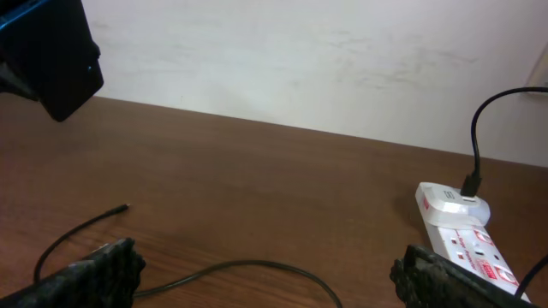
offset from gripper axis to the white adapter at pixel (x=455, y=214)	right by 21.8 cm and down by 13.1 cm
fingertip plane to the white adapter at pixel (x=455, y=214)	19.8 cm
